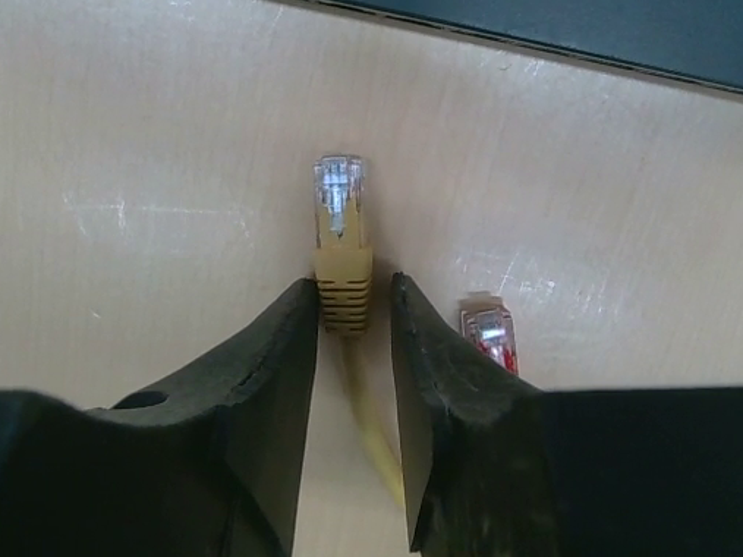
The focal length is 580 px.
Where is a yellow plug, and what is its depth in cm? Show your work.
Pixel: (343, 263)
Opposite edges: (342, 156), (342, 334)
Apparent span = 334 - 156 = 178 px
Actual span ≈ 4.6 cm
Depth = focal length * actual span / apparent span = 580 * 4.6 / 178 = 15.0 cm
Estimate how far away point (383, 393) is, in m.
0.161
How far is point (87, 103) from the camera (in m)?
0.138
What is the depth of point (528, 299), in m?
0.156
